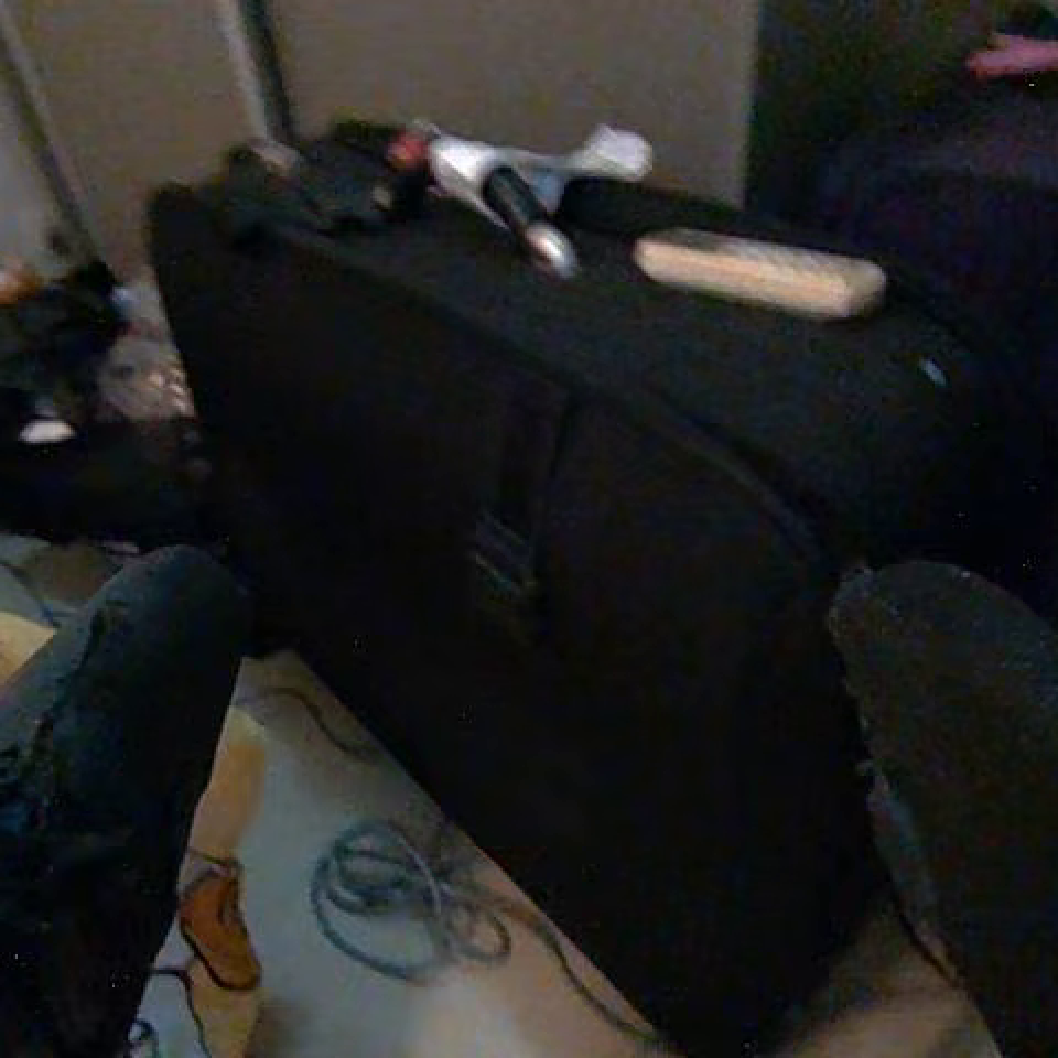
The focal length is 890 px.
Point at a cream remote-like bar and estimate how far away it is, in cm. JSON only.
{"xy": [816, 285], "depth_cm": 43.5}
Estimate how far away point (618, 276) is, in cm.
49.8
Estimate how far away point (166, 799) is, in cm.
7.3
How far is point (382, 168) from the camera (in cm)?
64.2
